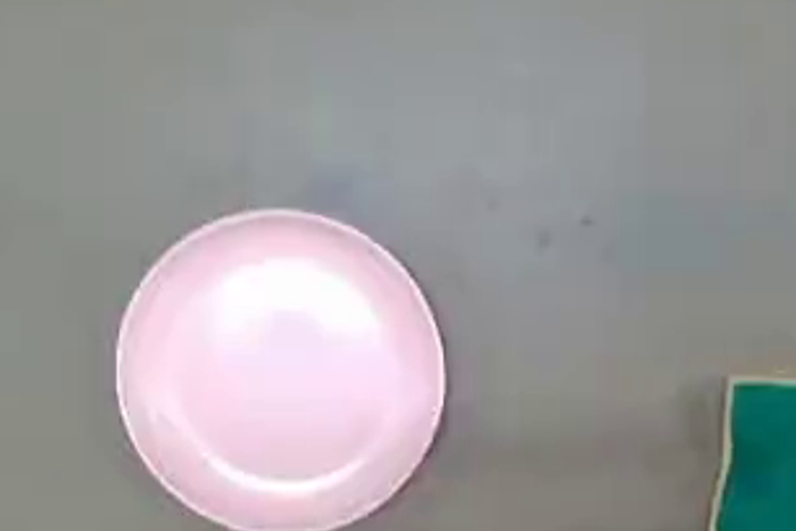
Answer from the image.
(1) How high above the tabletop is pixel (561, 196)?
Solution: Approximately 0.0 centimeters.
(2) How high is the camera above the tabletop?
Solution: Approximately 63.0 centimeters.
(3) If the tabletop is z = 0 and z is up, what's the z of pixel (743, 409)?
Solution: Approximately 2.3 centimeters.
